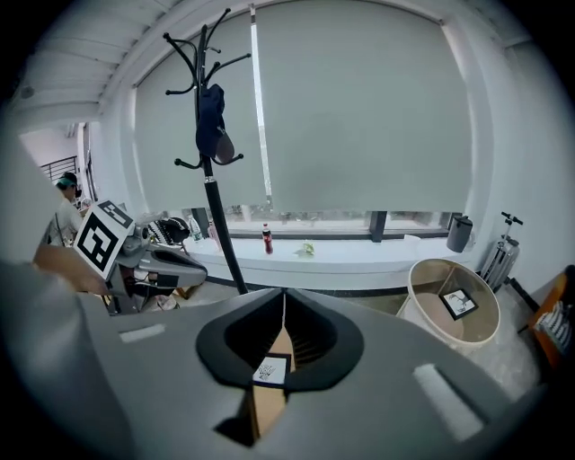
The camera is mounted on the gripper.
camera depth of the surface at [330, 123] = 71.4 cm
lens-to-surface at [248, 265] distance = 103.4 cm
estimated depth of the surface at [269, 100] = 70.7 cm
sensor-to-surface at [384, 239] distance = 102.5 cm
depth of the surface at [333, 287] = 98.0 cm
